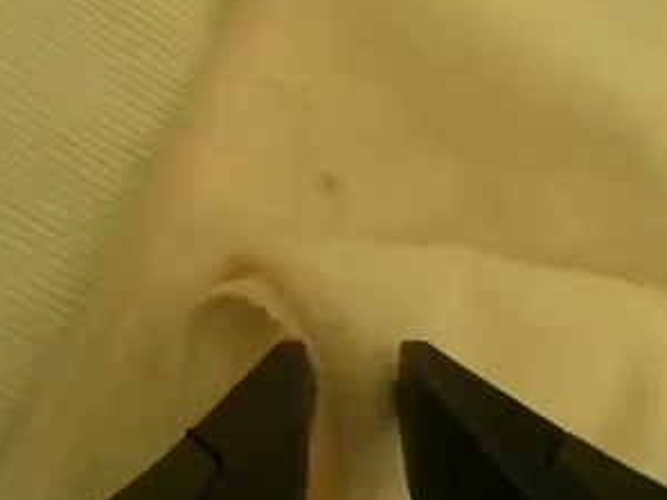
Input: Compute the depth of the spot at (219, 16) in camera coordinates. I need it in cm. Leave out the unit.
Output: 13.4
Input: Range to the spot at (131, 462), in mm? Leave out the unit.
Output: 107
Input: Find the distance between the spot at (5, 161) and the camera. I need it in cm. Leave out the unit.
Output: 11.5
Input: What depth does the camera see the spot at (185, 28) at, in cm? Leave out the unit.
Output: 13.2
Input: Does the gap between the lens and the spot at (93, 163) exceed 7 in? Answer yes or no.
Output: No.
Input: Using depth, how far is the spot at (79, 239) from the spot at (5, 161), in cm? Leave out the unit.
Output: 1.7
